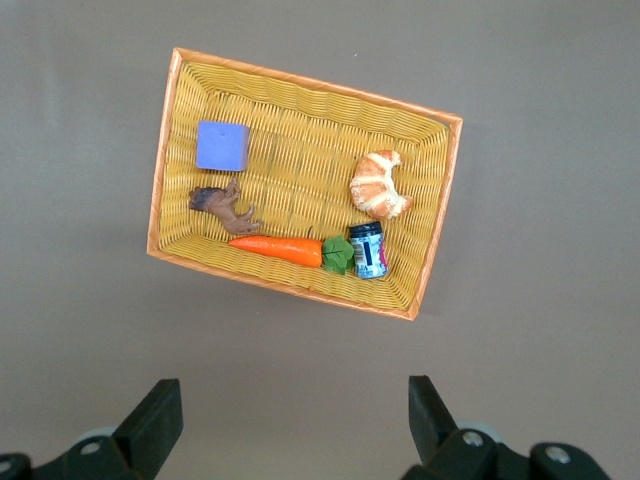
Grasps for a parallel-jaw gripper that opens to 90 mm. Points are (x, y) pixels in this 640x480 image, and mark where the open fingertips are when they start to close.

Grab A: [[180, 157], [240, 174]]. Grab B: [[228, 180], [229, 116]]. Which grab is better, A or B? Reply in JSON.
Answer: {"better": "B", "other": "finger_hits_object"}

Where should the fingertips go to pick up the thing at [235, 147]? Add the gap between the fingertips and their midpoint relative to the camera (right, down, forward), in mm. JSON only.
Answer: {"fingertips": [[195, 141], [256, 156]], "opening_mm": 89, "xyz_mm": [-136, -131, 546]}

